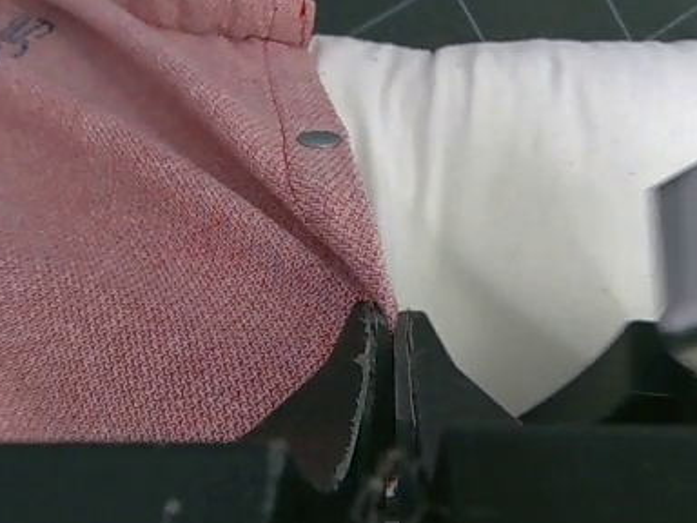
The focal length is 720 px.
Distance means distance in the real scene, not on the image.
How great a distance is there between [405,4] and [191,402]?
357 mm

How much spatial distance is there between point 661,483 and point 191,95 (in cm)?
19.7

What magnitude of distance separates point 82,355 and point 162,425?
0.028 meters

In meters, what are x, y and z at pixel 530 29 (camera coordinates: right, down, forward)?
(0.127, -0.161, 0.482)

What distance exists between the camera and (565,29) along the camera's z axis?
488 mm

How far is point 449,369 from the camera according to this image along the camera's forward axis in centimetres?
10.5

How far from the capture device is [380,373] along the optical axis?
10.7 cm

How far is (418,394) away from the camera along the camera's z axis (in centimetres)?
9.4

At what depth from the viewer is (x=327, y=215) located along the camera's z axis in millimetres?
179

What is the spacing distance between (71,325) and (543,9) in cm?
41.0

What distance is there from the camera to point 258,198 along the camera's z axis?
0.196 meters

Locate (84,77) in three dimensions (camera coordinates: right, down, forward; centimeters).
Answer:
(-8.3, -5.8, 22.9)

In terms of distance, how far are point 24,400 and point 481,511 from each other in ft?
0.571

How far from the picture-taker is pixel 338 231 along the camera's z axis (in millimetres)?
176

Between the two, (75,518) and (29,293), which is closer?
(75,518)

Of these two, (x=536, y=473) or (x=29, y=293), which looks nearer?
(x=536, y=473)

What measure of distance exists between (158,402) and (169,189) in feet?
0.190

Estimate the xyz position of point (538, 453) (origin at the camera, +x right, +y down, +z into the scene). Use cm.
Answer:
(0.9, 0.9, 3.3)

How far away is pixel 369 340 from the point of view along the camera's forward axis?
120 millimetres

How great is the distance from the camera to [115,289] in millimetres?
191
